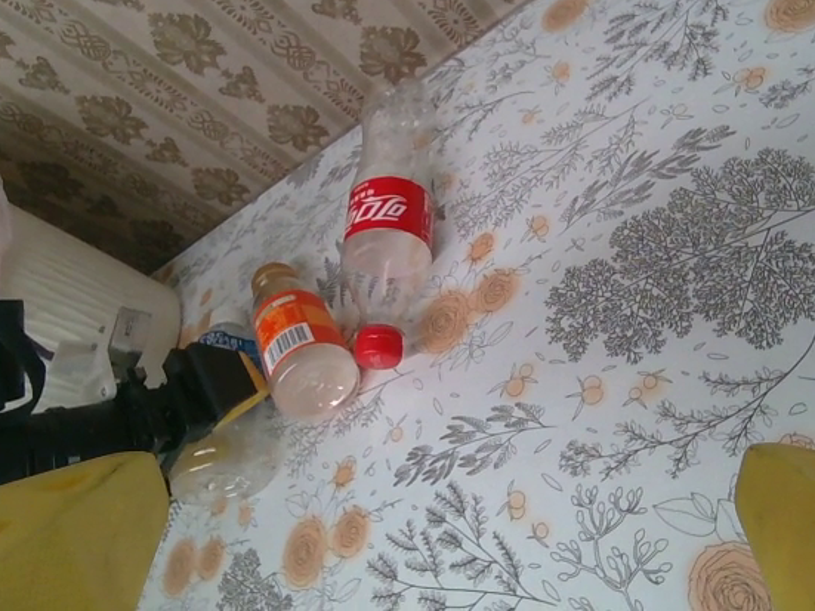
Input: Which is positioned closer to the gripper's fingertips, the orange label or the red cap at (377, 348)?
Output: the red cap
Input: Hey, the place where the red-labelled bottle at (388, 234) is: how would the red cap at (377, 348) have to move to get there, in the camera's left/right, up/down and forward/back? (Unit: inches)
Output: 0.1 inches to the right, then 2.8 inches up, then 1.1 inches forward
